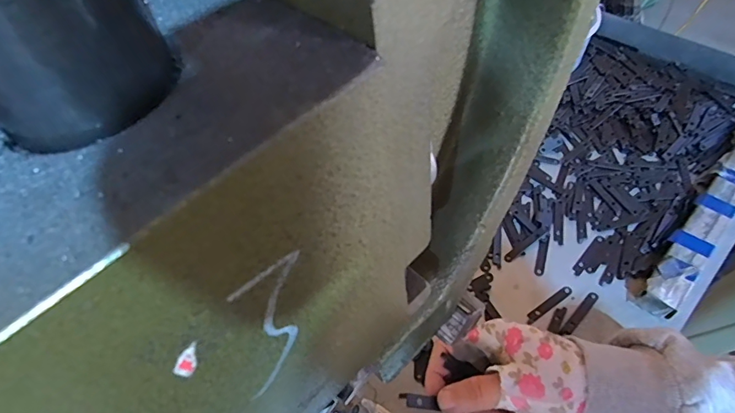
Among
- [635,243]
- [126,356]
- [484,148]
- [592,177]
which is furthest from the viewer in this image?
[592,177]

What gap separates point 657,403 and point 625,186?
0.873ft

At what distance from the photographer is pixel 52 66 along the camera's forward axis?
63 mm

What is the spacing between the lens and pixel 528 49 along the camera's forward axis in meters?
0.14

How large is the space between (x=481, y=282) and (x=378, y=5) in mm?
380

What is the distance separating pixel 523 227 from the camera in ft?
1.48

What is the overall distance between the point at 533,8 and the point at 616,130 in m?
0.46

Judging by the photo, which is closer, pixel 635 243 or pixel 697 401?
pixel 697 401

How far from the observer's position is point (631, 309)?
0.40m

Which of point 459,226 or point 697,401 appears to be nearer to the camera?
point 459,226

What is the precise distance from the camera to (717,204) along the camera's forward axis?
0.42 m

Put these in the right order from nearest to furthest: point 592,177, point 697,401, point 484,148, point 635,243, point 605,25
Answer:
point 484,148, point 697,401, point 635,243, point 592,177, point 605,25

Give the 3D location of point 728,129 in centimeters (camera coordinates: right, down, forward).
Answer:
(41.2, -8.8, 50.5)

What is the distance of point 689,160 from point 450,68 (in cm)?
46.8

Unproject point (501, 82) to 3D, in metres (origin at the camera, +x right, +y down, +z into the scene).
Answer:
(0.046, -0.043, 0.154)

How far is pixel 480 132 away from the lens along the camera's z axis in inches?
6.54

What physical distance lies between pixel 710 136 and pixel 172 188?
606mm

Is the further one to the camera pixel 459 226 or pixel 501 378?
pixel 501 378

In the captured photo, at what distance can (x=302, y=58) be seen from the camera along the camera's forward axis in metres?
0.08

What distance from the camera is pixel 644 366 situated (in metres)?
0.28

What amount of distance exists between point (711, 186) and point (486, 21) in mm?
432

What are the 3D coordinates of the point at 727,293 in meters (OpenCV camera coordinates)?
(0.771, 0.186, 0.946)

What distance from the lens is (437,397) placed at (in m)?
0.30
